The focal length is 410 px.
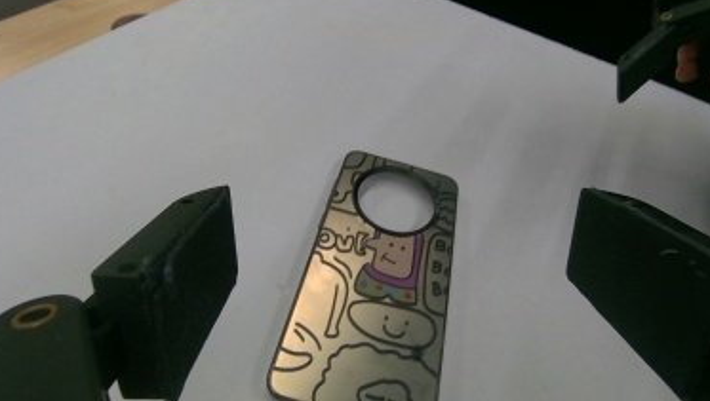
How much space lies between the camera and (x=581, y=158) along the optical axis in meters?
0.33

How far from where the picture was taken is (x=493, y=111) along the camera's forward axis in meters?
0.35

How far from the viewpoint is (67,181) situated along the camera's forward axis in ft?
0.81

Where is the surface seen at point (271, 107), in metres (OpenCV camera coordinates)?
(-0.063, -0.071, 0.315)

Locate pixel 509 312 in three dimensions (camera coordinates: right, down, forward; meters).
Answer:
(0.089, 0.065, 0.237)

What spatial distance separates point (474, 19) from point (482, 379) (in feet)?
1.26

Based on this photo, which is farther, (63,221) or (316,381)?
(63,221)

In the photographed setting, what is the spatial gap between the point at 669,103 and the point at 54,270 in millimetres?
520

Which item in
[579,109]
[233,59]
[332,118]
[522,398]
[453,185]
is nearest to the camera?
[522,398]

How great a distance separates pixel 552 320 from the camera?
0.24m

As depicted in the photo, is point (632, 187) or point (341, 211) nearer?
point (341, 211)

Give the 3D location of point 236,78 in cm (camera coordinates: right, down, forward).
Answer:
(-9.4, -9.7, 33.1)

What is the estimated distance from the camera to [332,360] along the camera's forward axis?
0.637 ft

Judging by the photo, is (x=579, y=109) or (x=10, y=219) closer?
(x=10, y=219)

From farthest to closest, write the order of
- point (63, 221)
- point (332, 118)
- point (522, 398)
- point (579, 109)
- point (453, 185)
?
1. point (579, 109)
2. point (332, 118)
3. point (453, 185)
4. point (63, 221)
5. point (522, 398)

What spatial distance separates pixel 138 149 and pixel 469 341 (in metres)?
0.24

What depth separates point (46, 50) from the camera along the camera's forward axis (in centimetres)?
35.0

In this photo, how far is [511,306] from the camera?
0.786ft

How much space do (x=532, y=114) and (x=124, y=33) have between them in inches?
13.89

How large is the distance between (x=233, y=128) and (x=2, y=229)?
0.14 meters

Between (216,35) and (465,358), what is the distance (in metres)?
0.33

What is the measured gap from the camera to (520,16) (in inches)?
21.30

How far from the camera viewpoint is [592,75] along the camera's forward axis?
1.367 feet
